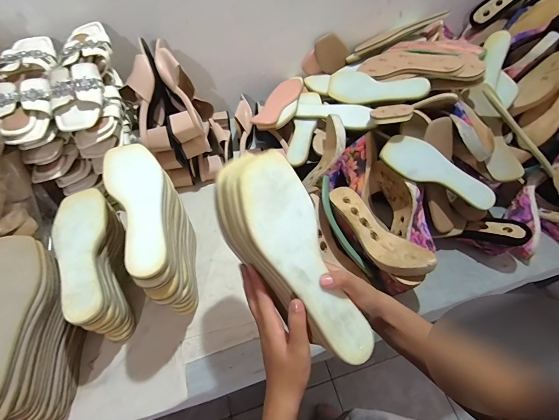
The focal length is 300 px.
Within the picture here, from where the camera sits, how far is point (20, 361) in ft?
1.242

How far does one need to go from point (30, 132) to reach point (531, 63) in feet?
3.360

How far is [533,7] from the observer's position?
69.2cm

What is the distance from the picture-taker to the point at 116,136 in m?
0.599

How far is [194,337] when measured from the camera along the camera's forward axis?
21.57 inches

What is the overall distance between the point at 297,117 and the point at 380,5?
36.5cm

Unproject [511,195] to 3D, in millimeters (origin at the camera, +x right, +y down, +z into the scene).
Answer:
(572, -36, 737)

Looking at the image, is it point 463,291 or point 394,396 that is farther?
point 394,396

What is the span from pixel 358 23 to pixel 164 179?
0.691 m

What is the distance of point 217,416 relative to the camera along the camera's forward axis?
107.7 centimetres

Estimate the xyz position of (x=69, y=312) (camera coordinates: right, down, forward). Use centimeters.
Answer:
(-29.3, 14.3, 41.8)

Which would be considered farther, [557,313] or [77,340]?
[557,313]

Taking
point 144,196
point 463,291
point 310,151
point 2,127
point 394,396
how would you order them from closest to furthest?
point 144,196, point 2,127, point 463,291, point 310,151, point 394,396

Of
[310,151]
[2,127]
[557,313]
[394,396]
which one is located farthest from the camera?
[557,313]

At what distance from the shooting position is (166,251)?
408 mm

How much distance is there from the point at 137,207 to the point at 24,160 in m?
0.319

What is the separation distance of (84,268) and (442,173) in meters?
0.663

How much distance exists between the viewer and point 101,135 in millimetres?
538

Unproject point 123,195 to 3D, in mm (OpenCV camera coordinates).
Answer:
(-229, -21, 440)

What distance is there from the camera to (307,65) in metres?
0.841

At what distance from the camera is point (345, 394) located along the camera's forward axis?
1.113 meters

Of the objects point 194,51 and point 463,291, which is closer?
point 463,291

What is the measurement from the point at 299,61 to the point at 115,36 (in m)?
0.450
